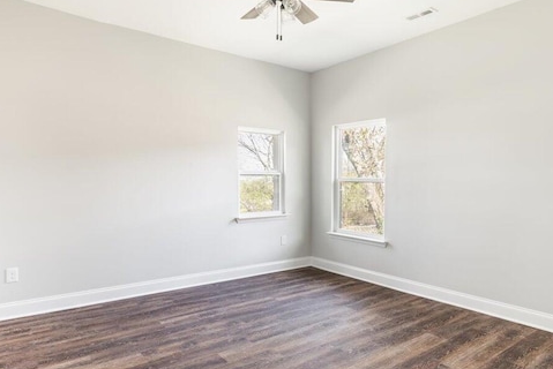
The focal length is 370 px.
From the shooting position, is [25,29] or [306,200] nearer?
[25,29]

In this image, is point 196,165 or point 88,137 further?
point 196,165

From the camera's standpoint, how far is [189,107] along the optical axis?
4.33m

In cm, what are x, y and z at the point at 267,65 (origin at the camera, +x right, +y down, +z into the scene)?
(-12, -158, 497)

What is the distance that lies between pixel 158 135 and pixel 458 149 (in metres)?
3.14

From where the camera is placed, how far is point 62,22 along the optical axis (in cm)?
356

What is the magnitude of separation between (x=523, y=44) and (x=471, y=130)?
0.82 meters

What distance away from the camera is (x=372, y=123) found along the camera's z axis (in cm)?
459

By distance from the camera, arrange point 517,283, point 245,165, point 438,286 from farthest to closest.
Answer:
point 245,165 > point 438,286 > point 517,283

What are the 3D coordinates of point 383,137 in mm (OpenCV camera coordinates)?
(1304, -562, 4479)

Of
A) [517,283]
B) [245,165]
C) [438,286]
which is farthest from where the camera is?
[245,165]

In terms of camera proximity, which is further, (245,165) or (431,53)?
(245,165)

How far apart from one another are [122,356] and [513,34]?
4104mm

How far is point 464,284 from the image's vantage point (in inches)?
141

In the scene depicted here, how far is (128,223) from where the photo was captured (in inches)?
153

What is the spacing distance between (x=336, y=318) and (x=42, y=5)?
3893 mm

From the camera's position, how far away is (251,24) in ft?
12.4

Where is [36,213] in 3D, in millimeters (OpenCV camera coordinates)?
(-2189, 272, 3412)

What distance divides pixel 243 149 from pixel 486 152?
280 cm

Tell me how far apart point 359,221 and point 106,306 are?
10.0 feet

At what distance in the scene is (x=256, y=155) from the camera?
5.01 m

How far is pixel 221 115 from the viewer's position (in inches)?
180

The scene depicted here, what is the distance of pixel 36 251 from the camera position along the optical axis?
3.41m
